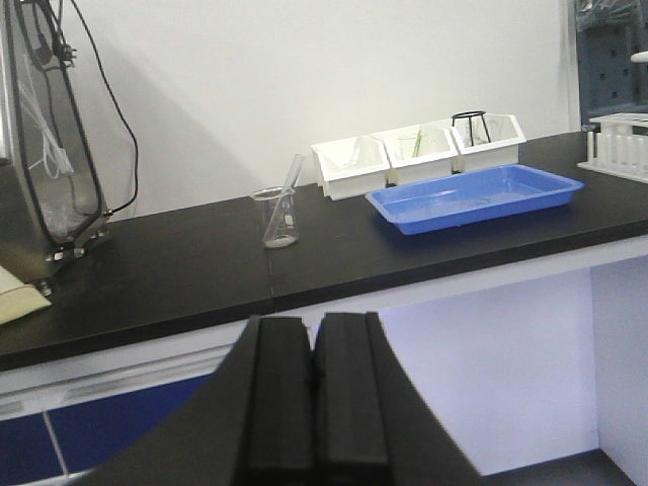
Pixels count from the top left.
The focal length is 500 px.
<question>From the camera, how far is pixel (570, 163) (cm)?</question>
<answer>About 109.3 centimetres from the camera.</answer>
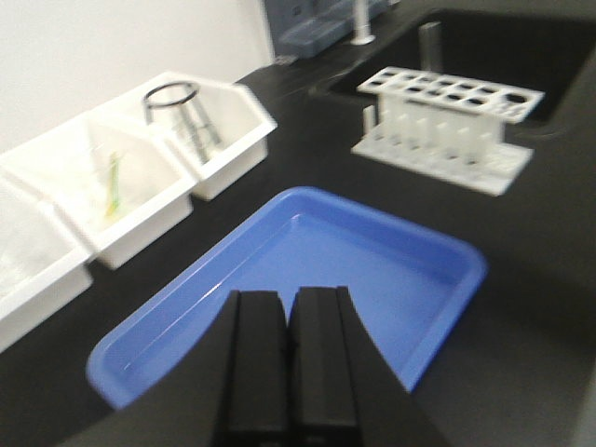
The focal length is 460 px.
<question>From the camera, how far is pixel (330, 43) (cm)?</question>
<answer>About 102.5 centimetres from the camera.</answer>
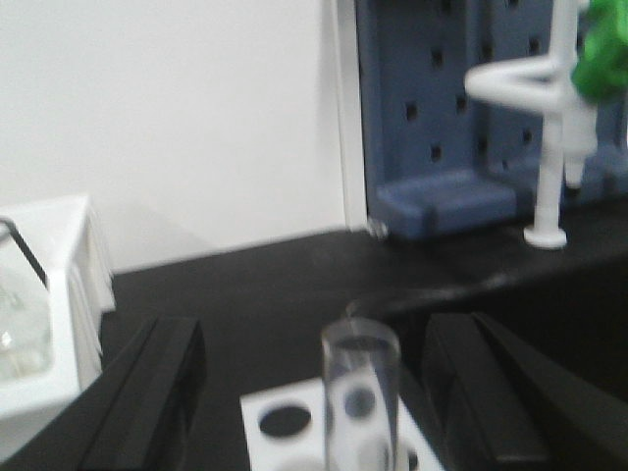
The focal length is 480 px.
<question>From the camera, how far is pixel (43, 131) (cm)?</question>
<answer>About 51.1 centimetres from the camera.</answer>
